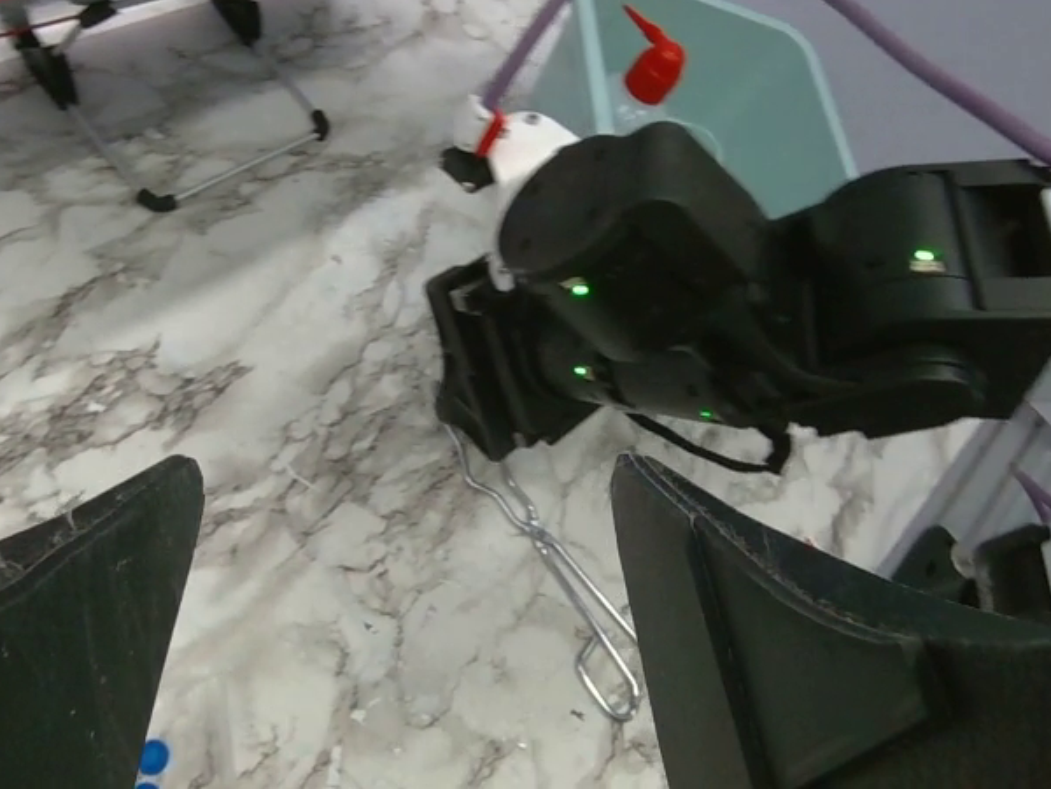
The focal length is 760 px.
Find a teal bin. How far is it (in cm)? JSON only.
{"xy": [752, 100], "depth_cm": 62.4}
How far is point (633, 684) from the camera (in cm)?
46.3
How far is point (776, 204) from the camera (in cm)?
58.8
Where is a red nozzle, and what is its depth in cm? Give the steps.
Location: (654, 74)
Endpoints: (655, 23), (655, 104)
Size in pixels = 104 - 23 = 81 px
True size ≈ 5.4 cm
Distance = focal length * true size / size in pixels = 760 * 5.4 / 81 = 50.7 cm
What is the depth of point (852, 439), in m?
0.62
